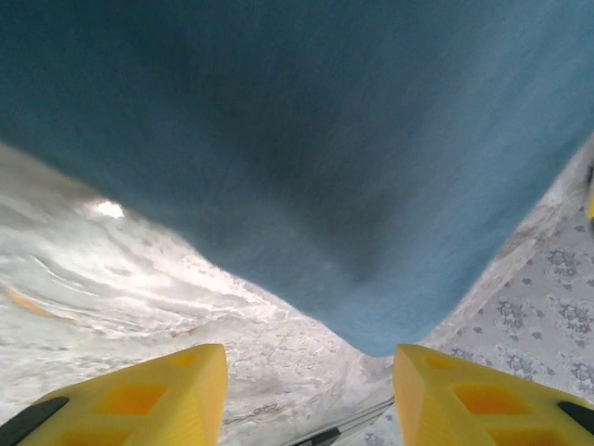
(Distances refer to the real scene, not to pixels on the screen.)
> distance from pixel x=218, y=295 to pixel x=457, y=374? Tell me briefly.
roughly 0.099 metres
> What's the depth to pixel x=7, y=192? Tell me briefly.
Somewhere near 0.078 metres.
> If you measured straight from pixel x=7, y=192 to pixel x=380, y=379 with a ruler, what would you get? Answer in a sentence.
My estimate is 0.466 metres.
